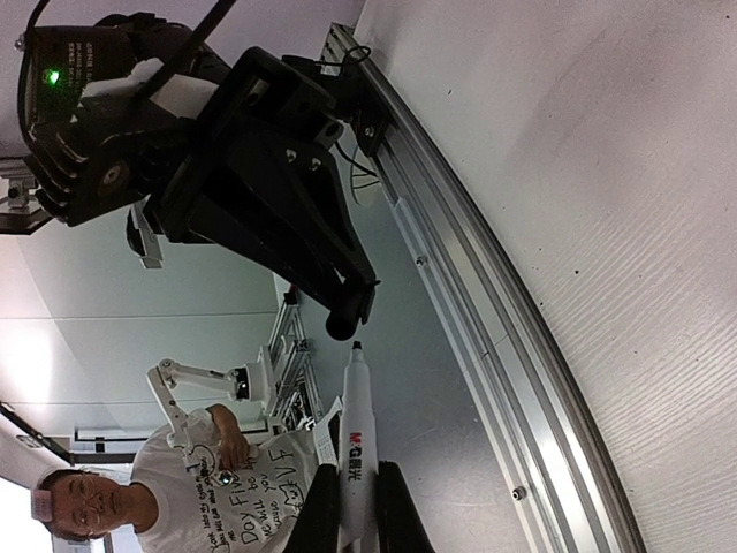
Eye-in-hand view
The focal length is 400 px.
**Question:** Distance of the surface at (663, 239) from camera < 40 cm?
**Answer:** yes

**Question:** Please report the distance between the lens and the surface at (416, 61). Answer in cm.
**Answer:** The depth is 43 cm.

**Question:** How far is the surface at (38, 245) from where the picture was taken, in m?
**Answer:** About 1.23 m from the camera.

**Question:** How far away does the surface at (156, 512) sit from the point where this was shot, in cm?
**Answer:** Roughly 77 cm.

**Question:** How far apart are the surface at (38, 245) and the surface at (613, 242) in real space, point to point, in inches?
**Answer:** My estimate is 70 in.

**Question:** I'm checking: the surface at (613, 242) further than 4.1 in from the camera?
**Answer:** yes

